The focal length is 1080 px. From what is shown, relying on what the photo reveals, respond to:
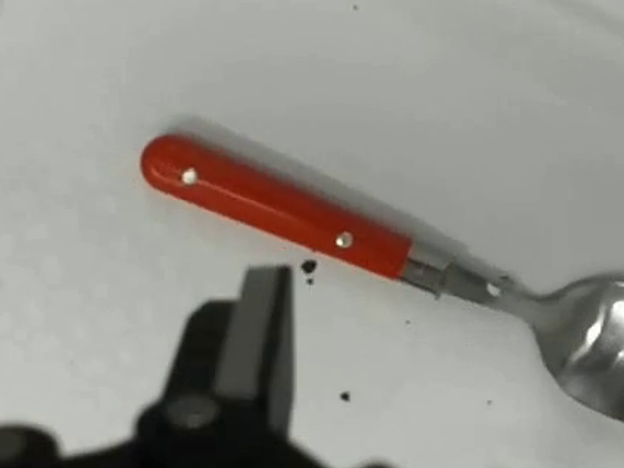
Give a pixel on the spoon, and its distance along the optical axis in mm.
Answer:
(454,280), 341 mm

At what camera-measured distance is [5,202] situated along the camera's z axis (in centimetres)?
35.5

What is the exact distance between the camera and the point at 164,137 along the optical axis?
0.337 m

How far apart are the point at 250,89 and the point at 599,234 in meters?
0.121

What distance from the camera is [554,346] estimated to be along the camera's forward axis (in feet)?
1.124

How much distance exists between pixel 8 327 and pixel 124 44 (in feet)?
0.337

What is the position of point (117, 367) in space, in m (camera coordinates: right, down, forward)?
(-0.064, 0.044, 0.366)

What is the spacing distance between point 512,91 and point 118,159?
0.417ft

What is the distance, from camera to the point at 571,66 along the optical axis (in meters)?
0.330

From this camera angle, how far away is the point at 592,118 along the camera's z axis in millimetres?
333

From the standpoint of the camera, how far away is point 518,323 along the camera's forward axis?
0.350m

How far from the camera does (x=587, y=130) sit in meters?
0.334

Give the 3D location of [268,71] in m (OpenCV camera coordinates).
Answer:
(-0.013, -0.051, 0.338)

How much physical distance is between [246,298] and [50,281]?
8.86 inches

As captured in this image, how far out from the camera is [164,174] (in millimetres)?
335
